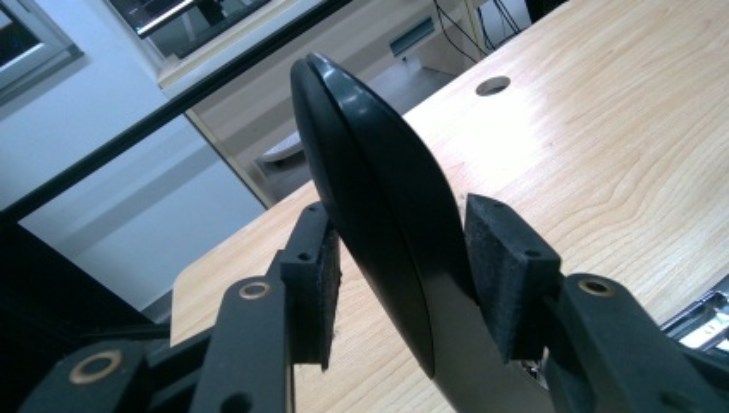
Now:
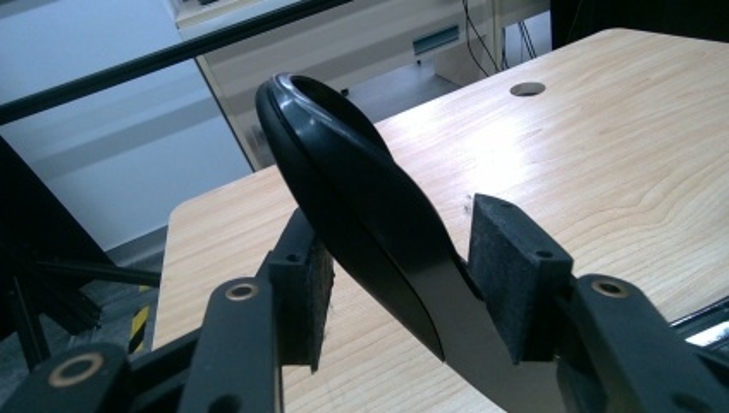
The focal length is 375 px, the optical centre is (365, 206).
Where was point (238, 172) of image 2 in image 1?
[252, 213]
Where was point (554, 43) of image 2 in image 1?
[531, 14]
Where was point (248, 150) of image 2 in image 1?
[254, 187]
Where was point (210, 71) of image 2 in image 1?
[200, 120]
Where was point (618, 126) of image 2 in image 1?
[584, 112]
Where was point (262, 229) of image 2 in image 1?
hidden
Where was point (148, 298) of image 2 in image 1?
hidden
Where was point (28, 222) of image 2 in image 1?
[65, 301]
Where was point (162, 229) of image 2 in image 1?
hidden
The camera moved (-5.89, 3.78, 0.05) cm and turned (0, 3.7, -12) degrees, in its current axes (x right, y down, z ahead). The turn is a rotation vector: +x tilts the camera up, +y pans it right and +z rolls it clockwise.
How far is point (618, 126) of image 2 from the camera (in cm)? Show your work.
Match in image 1: (584, 112)
Lens distortion: small
With the camera's turn undone = (584, 112) rotated by (0, -3.7, 12) degrees = (567, 159)
Parallax in x = 567 - 618 = -51 px
Pixels from centre = 567 - 365 = 202 px
Depth = (focal length * move right - pixels from centre * move ahead) / parallax = (375 * (-5.89) - 202 * 0.05) / (-51) = (-2208.75 - 10.1) / (-51) = -2218.85 / (-51) = 43.5 cm
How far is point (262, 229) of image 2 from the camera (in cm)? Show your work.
Match in image 1: hidden, so can't triangulate
Estimated depth ≈ 44.4 cm
